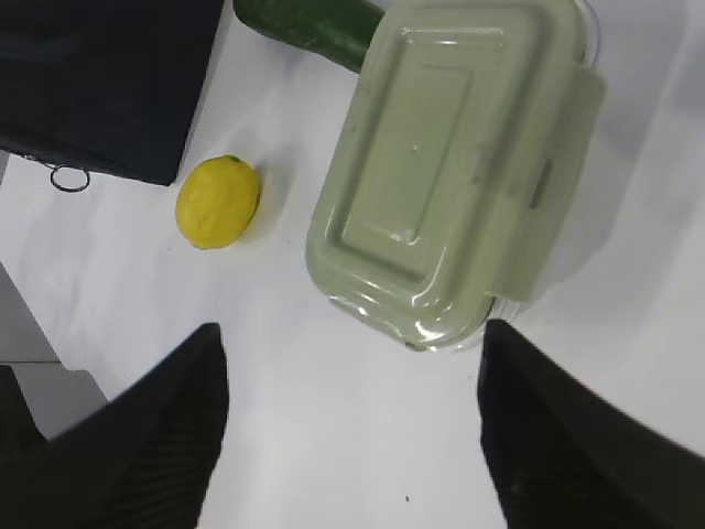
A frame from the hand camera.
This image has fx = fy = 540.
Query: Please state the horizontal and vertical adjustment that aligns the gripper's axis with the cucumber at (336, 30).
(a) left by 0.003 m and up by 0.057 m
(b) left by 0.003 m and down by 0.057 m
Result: a
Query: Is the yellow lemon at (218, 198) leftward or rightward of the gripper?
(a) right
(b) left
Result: b
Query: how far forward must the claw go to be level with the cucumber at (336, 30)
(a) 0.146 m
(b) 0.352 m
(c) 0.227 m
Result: c
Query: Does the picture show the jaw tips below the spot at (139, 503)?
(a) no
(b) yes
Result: a
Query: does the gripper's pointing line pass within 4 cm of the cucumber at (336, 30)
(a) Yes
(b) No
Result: b
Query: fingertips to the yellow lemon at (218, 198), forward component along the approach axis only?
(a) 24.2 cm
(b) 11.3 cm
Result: a
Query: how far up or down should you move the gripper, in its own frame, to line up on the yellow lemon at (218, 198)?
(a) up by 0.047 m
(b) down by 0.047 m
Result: b
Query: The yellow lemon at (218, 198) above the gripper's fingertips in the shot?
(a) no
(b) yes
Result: b
